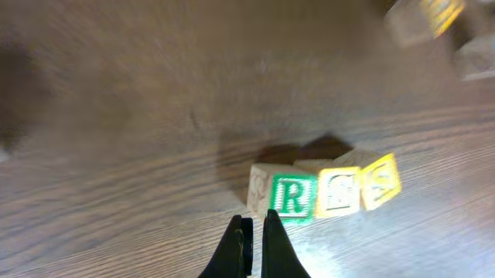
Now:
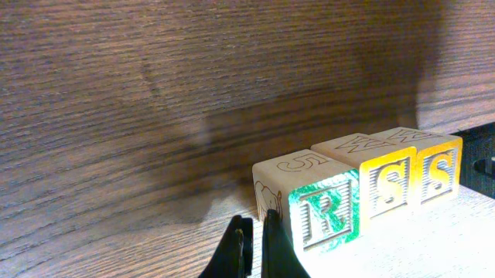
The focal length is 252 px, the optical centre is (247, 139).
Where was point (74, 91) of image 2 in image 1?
[153, 126]
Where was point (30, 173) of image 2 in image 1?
[125, 174]
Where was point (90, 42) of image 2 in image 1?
[163, 99]
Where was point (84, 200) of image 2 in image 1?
[152, 192]
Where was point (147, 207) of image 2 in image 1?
[188, 198]
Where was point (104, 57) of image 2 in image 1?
[170, 107]
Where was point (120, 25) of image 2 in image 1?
[179, 90]
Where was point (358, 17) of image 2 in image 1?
[321, 79]
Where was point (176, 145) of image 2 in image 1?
[207, 159]
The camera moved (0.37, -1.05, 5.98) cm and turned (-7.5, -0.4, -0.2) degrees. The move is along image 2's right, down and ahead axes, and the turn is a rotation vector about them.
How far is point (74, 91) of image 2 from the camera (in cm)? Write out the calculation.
Same point in image 1: (153, 126)
Lens distortion: small
With the camera's turn undone = (153, 126) rotated by (7.5, 0.4, 0.2) degrees = (154, 92)
Parallax in x = 154 − 74 = 80 px
Pixels from centre = 154 − 247 = -93 px
Depth = (focal length × move right − pixels from centre × move ahead) / parallax = (252 × 0.37 − (-93) × 5.98) / 80 = (93.24 − (-556.14)) / 80 = 649.38 / 80 = 8.1 cm
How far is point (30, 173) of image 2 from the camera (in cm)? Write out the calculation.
Same point in image 1: (125, 174)
Lens distortion: small
With the camera's turn undone = (125, 174) rotated by (7.5, 0.4, 0.2) degrees = (128, 140)
Parallax in x = 128 − 30 = 98 px
Pixels from centre = 128 − 247 = -119 px
Depth = (focal length × move right − pixels from centre × move ahead) / parallax = (252 × 0.37 − (-119) × 5.98) / 98 = (93.24 − (-711.62)) / 98 = 804.86 / 98 = 8.2 cm
